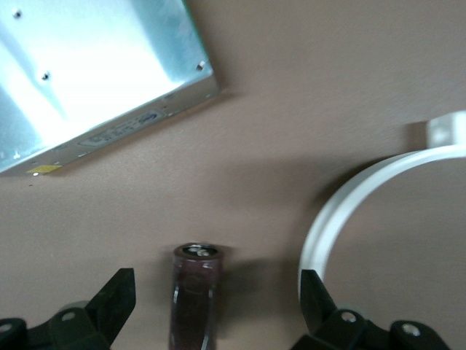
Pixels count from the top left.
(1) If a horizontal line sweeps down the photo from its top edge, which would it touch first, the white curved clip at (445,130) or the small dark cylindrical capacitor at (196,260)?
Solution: the white curved clip
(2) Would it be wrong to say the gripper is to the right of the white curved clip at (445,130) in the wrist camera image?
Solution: yes
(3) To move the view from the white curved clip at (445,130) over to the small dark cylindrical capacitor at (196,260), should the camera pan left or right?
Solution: left
